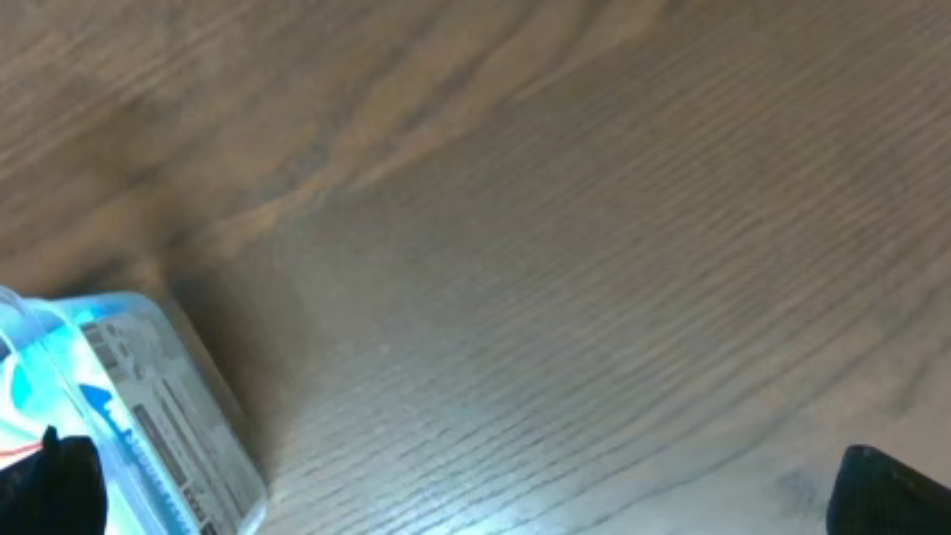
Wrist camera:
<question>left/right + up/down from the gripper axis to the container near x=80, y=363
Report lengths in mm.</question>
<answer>127 left, then 67 down</answer>
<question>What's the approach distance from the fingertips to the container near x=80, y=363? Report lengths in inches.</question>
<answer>5.0</answer>
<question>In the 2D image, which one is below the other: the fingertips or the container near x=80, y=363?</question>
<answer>the fingertips</answer>
